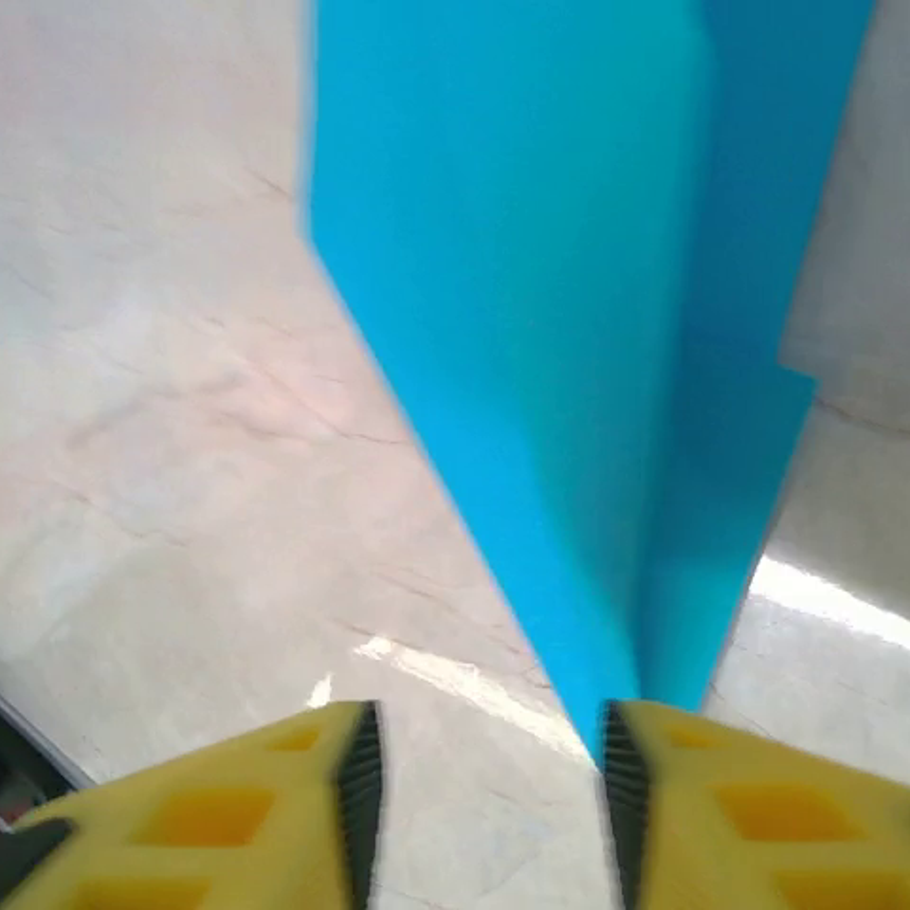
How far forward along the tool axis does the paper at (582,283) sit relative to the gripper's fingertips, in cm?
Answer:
4.8 cm
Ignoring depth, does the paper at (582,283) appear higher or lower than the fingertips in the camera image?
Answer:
higher
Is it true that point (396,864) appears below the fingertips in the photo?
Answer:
yes
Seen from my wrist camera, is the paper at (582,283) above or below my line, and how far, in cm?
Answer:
up by 4.6 cm
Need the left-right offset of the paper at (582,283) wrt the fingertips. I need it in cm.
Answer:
right by 1.4 cm
